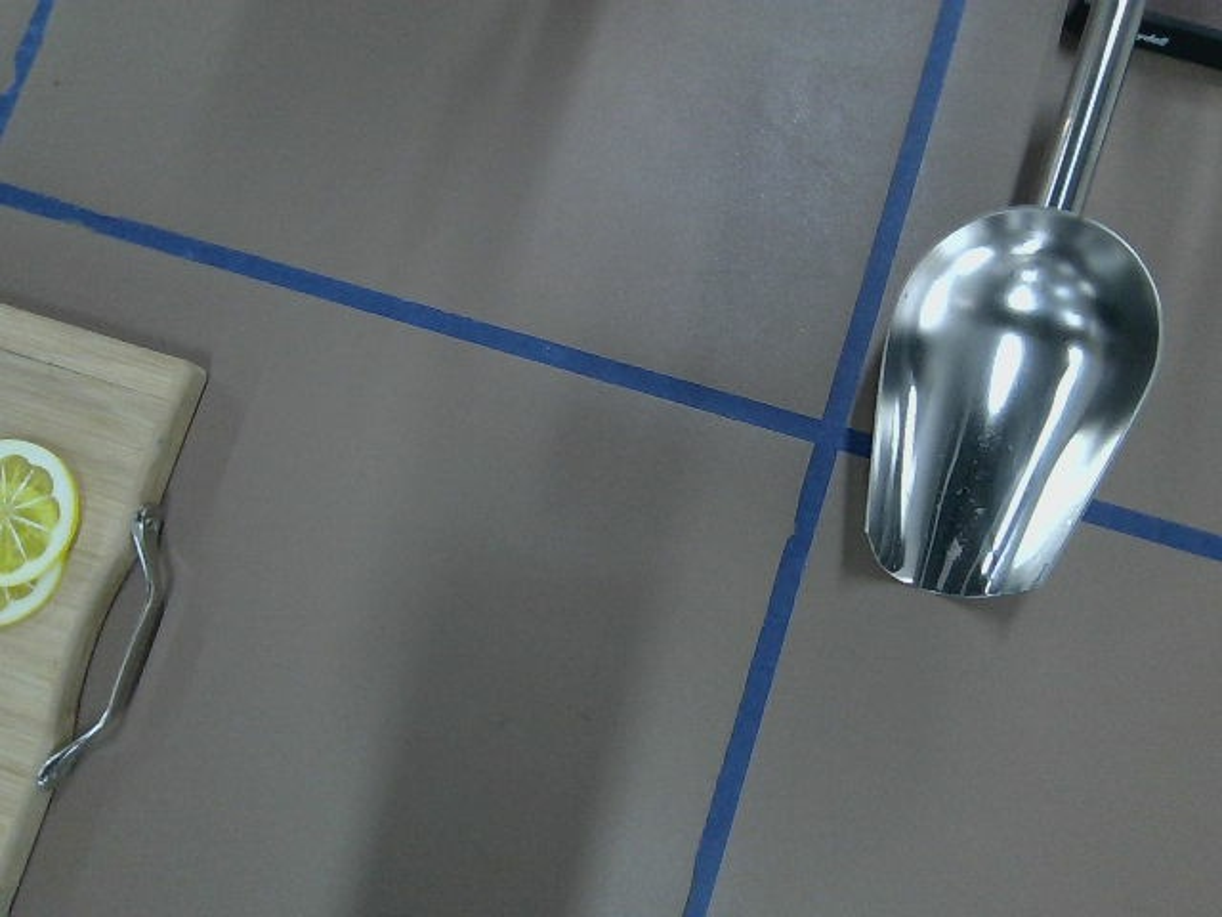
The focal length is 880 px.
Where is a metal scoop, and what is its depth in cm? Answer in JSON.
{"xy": [1020, 358], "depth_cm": 32.4}
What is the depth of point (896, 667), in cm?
34.8
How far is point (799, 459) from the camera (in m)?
0.361
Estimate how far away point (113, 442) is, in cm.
35.9
